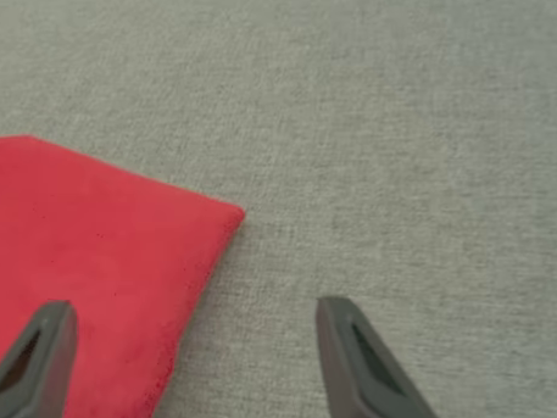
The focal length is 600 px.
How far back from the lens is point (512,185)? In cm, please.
Around 18.7 cm
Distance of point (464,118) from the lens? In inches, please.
Around 8.3 in
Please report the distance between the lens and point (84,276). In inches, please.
Around 6.0 in
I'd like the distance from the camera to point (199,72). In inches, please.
Around 10.0 in
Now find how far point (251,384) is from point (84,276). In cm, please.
Around 5.1 cm
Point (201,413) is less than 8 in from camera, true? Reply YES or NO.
YES
